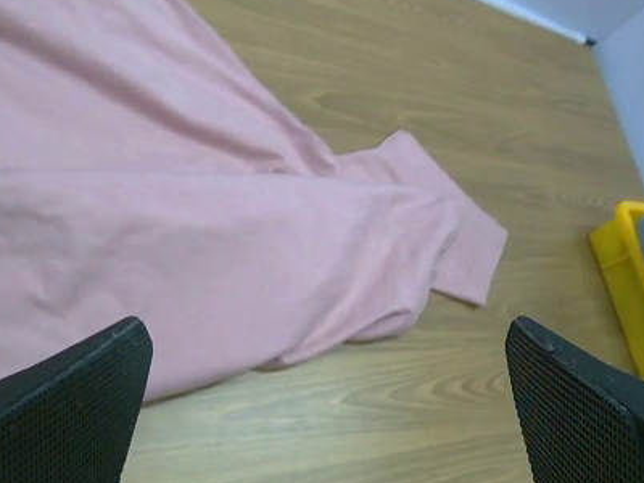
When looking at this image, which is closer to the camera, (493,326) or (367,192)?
(367,192)

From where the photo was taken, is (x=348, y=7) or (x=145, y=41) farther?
(x=348, y=7)

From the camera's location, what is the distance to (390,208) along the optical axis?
56.9cm

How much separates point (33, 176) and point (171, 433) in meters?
0.189

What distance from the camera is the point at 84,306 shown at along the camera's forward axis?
403 millimetres

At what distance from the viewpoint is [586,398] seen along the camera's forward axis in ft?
0.322

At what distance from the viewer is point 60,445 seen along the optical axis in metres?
0.106

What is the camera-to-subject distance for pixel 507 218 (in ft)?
2.223

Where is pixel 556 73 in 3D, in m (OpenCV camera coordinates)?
(0.331, -0.238, 0.878)

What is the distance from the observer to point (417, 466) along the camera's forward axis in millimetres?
484

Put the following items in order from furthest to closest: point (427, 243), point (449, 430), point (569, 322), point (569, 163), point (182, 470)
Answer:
1. point (569, 163)
2. point (569, 322)
3. point (427, 243)
4. point (449, 430)
5. point (182, 470)

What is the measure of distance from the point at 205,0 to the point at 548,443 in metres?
0.544

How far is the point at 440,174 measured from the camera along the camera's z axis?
0.642 m

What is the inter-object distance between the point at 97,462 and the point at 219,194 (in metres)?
0.345

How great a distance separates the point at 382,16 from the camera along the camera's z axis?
0.709 meters

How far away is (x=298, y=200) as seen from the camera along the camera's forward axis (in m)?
0.490

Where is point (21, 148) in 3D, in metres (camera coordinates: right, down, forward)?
(-0.199, -0.062, 0.428)

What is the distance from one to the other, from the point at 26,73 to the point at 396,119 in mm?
344

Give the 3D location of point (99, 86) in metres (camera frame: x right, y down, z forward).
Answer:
(-0.166, -0.116, 0.480)

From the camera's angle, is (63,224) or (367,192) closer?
(63,224)

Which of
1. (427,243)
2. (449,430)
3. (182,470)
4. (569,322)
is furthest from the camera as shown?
(569,322)

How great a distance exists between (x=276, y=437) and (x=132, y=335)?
1.034 feet

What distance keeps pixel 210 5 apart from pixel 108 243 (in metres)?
0.265
